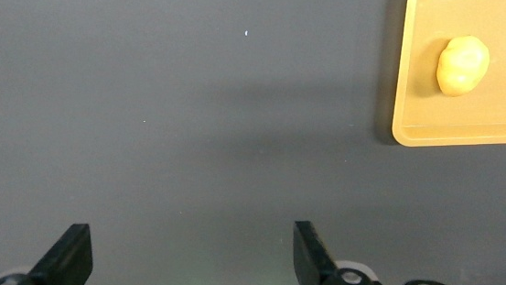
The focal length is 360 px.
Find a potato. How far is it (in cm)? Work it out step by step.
Location: (462, 66)
Endpoints: (442, 52), (479, 80)
Span in the image = √((479 - 442)² + (80 - 52)²) = 46 px
True span ≈ 6.6 cm
Depth = focal length × true span / span in the image = 360 × 6.6 / 46 = 51.7 cm
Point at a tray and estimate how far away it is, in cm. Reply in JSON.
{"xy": [419, 71], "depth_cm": 56.8}
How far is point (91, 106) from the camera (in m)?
0.586
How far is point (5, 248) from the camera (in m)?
0.666
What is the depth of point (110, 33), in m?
0.552
